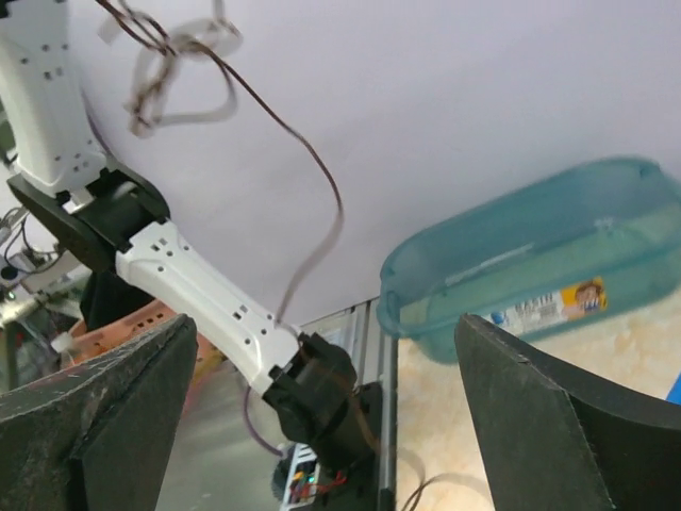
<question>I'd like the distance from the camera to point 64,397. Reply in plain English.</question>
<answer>In this image, the depth of point 64,397 is roughly 79mm.</answer>
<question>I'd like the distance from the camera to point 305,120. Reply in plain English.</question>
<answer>In this image, the depth of point 305,120 is roughly 659mm.</answer>
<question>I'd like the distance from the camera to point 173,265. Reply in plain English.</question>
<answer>In this image, the depth of point 173,265 is roughly 450mm.</answer>
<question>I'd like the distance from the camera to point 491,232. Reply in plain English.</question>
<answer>In this image, the depth of point 491,232 is roughly 677mm.</answer>
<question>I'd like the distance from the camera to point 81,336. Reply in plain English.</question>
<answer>In this image, the depth of point 81,336 is roughly 795mm.</answer>
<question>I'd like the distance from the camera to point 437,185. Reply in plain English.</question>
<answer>In this image, the depth of point 437,185 is roughly 679mm.</answer>
